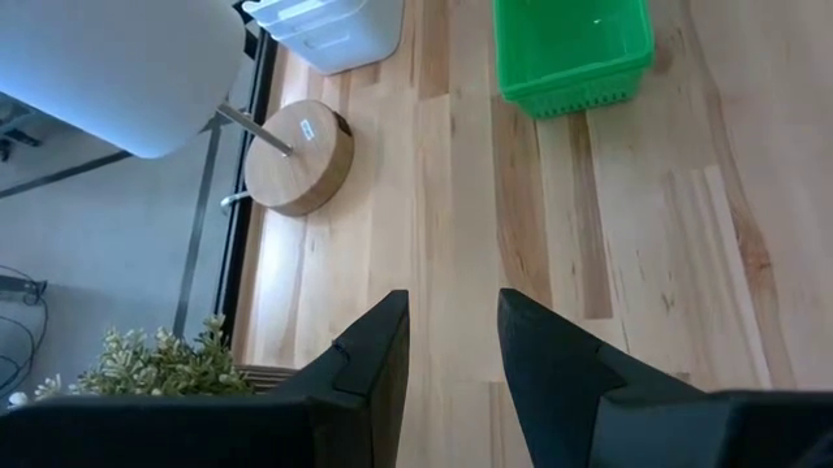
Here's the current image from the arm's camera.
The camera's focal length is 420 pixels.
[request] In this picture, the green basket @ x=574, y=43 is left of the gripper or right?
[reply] Pretty sure it's right.
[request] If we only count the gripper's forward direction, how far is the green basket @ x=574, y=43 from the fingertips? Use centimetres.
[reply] Looks like 35.0 cm.
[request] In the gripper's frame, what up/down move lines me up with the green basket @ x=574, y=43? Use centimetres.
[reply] Shift 9.4 cm up.
